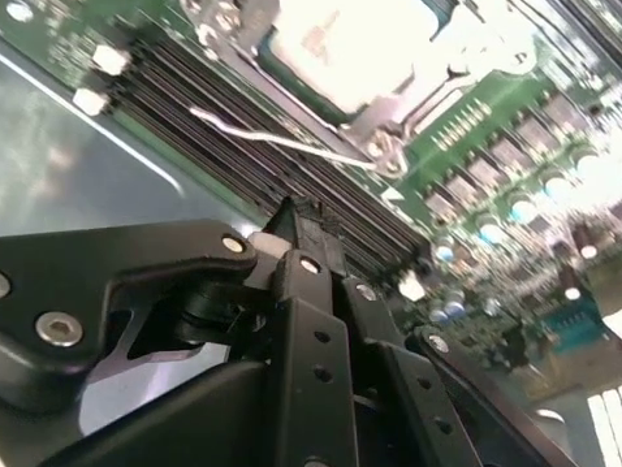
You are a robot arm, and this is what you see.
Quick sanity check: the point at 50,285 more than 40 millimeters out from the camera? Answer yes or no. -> Yes
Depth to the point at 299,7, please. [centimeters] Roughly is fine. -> 17
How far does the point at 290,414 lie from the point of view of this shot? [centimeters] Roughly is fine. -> 7
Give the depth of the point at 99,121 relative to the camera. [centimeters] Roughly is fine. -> 21
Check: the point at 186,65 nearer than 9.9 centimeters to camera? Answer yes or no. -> No
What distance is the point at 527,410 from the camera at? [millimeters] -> 230
